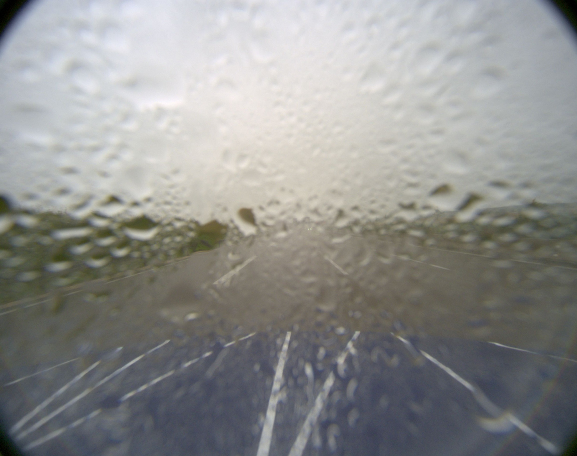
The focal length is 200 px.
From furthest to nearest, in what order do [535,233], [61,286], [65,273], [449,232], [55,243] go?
[449,232] > [55,243] > [535,233] > [61,286] > [65,273]

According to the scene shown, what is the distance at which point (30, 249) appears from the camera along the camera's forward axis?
359 inches

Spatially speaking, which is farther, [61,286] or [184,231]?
[184,231]

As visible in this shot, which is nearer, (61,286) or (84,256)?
(61,286)

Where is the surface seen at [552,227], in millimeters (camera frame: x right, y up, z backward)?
(10854, 106, -8377)

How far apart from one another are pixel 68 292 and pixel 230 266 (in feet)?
16.9

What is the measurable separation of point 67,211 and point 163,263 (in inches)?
325

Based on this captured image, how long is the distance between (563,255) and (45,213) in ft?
80.7

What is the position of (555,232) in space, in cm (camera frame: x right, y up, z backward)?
(1087, -8, -829)

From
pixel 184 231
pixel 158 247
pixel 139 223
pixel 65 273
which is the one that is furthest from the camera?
pixel 184 231

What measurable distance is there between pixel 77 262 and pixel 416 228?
22.6 meters

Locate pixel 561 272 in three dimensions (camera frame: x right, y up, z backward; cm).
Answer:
(892, -137, -664)

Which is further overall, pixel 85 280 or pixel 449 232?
pixel 449 232

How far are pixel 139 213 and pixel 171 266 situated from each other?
44.1ft

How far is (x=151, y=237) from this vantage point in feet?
56.6

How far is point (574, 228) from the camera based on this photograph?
7.75 m

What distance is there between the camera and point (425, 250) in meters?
13.1

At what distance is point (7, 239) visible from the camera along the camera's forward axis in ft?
29.3

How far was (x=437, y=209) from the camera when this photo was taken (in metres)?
50.0

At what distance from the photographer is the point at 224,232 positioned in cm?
3401

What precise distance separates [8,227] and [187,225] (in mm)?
16760

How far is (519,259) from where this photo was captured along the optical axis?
8869 millimetres

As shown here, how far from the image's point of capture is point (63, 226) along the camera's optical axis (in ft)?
38.9
